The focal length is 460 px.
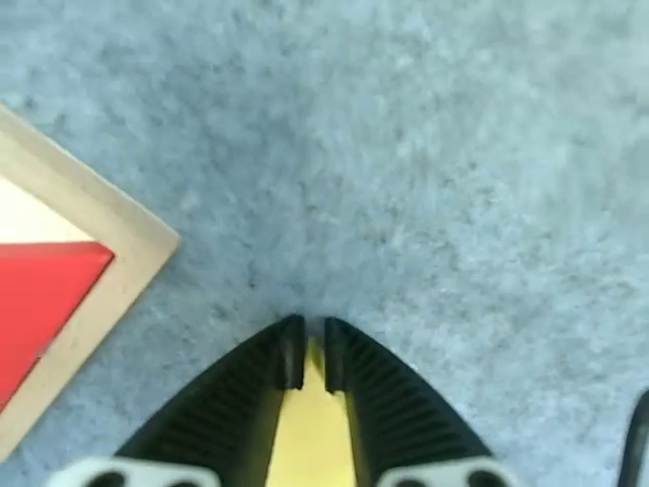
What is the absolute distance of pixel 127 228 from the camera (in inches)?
4.00

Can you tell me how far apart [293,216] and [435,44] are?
4.7 centimetres

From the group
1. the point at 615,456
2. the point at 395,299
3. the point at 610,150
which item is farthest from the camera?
the point at 615,456

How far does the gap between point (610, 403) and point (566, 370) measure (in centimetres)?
1.8

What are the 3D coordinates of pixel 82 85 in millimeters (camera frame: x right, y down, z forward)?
(-54, -33, 97)

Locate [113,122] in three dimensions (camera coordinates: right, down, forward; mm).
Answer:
(-49, -27, 100)

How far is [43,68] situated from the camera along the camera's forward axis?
0.096 metres

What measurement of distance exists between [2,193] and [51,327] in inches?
1.36

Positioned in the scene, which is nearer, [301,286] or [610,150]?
[610,150]

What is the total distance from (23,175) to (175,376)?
6.9 centimetres

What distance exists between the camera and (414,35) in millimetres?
88

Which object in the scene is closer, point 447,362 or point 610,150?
point 610,150

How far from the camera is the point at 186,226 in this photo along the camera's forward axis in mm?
111

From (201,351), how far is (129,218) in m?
0.046

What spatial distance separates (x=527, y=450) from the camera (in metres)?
0.139

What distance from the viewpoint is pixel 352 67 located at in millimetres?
91

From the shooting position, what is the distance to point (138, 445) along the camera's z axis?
7.8cm

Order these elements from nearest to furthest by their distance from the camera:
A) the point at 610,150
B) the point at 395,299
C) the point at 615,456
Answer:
1. the point at 610,150
2. the point at 395,299
3. the point at 615,456

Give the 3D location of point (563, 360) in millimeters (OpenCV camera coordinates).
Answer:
(60, 31, 122)

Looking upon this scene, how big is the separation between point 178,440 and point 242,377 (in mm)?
20

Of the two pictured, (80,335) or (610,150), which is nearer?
(610,150)

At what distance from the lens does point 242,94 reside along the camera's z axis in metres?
0.095

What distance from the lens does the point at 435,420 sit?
0.286 ft
